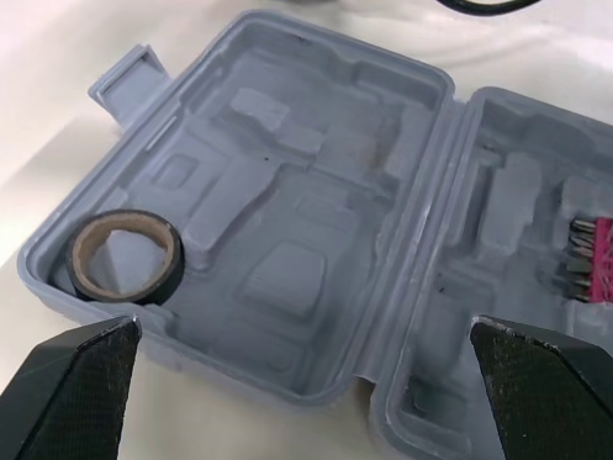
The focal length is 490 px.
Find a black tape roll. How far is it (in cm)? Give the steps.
Location: (95, 228)
Endpoints: (65, 257), (183, 257)
Span in the image = 183 - 65 = 118 px
Real span ~ 4.2 cm
Depth = focal length * real span / span in the image = 490 * 4.2 / 118 = 17.4 cm
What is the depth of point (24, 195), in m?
0.20
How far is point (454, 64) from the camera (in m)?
0.28
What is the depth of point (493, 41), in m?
0.30
